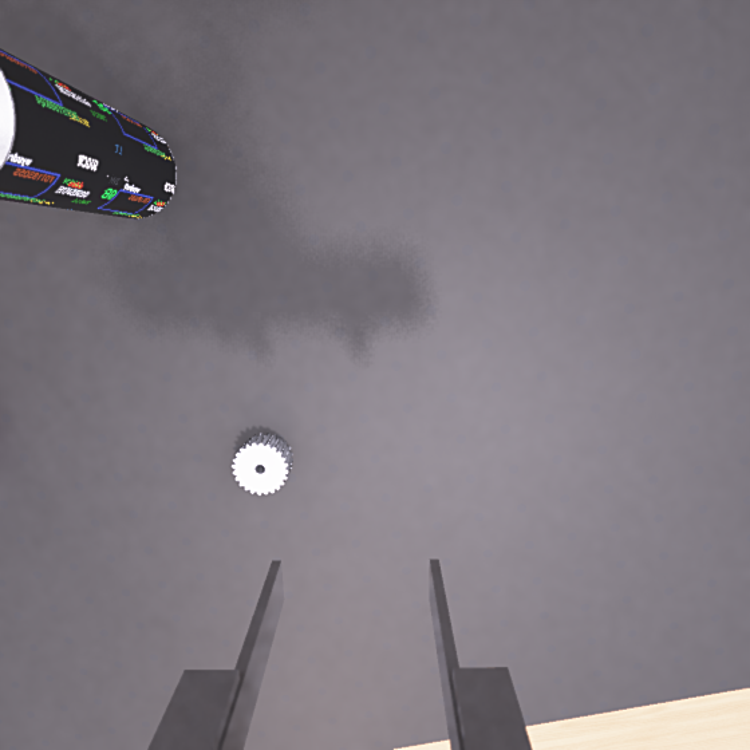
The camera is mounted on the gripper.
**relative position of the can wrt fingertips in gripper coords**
Left 11.3 cm, then up 14.7 cm, then forward 6.7 cm.

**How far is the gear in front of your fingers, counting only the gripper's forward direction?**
14.2 cm.

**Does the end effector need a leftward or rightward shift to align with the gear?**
Left.

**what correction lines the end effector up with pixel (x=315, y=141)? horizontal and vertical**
Left 2.9 cm, then up 16.8 cm.

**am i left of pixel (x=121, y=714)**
No.

